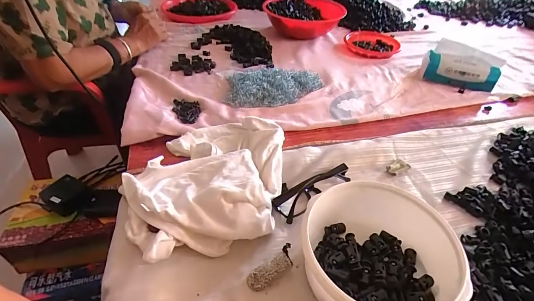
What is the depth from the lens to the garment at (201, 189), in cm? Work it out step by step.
Opposite edges: (119, 189), (281, 189)
Actual span across the line of sight: about 24.8 cm
Apparent span = 281 - 119 = 162 px
Focal length: about 290 px
Distance = focal length * actual span / apparent span = 290 * 24.8 / 162 = 44.4 cm
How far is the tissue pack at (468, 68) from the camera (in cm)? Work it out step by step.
Opposite edges: (424, 56), (499, 77)
Actual span across the line of sight: about 18.6 cm
Apparent span = sqrt((499 - 424)^2 + (77 - 56)^2) = 78 px
Distance = focal length * actual span / apparent span = 290 * 18.6 / 78 = 69.2 cm
